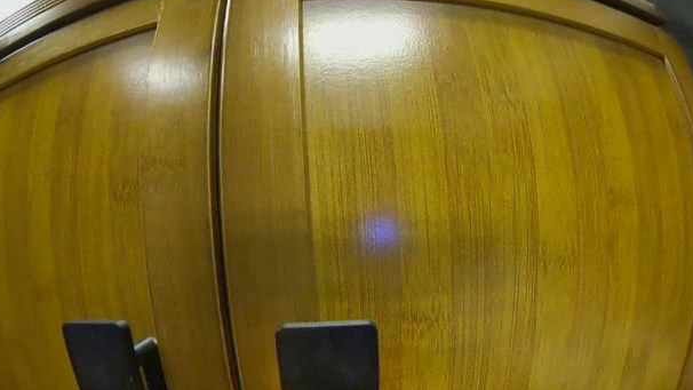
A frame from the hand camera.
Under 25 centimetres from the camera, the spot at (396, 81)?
yes
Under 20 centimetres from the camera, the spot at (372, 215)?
yes
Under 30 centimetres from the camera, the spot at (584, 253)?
yes
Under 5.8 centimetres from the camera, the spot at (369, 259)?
no
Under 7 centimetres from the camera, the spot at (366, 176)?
no
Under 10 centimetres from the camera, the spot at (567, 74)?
no
